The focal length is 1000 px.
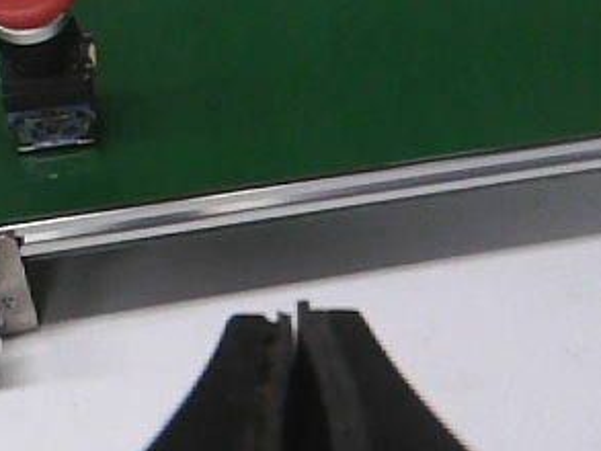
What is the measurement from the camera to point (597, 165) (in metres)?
0.427

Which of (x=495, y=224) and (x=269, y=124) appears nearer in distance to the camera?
(x=269, y=124)

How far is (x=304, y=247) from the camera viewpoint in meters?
0.466

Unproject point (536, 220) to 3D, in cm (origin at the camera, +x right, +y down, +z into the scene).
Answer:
(11.1, -0.3, 47.7)

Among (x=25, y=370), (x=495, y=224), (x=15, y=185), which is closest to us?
(x=15, y=185)

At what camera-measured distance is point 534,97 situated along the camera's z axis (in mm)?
428

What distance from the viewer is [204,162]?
0.406 metres

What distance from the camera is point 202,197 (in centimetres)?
39.8

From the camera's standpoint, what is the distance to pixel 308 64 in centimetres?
44.0

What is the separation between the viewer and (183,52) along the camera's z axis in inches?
17.49

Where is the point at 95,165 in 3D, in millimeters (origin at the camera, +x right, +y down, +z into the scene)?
(-83, -24, 405)

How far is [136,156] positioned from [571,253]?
0.667 feet

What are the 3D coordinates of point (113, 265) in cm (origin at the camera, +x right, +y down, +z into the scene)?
(-8.5, 1.8, 45.9)

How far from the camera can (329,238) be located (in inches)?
18.49

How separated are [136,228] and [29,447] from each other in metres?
0.096

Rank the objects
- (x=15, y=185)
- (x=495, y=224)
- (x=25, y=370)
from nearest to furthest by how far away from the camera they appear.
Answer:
(x=15, y=185), (x=25, y=370), (x=495, y=224)

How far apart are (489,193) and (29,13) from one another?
237 mm

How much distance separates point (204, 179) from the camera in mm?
401

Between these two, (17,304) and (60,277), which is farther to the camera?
(60,277)

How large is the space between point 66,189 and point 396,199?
135mm

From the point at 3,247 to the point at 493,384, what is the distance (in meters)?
0.206

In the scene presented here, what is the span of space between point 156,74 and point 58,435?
0.510ft
